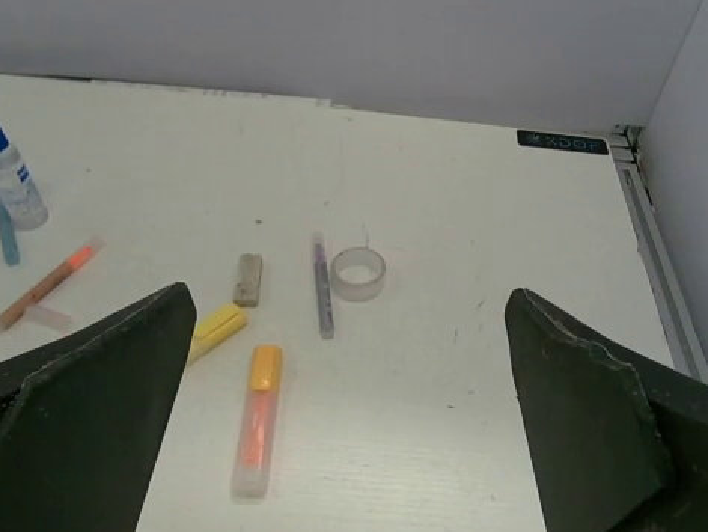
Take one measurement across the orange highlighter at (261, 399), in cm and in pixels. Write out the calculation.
True span ≈ 11.4 cm
Edge pixels: (247, 498), (269, 346)
Span in the image = √((269 - 247)² + (498 - 346)²) = 154 px
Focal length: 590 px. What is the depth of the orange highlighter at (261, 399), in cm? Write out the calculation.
Depth = focal length · true span / span in the image = 590 · 11.4 / 154 = 43.7 cm
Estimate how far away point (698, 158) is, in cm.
61.3
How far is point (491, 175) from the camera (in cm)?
66.9
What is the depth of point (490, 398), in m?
0.469
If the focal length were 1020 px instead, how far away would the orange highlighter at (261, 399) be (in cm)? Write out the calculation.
Depth = focal length · true span / span in the image = 1020 · 11.4 / 154 = 75.5 cm
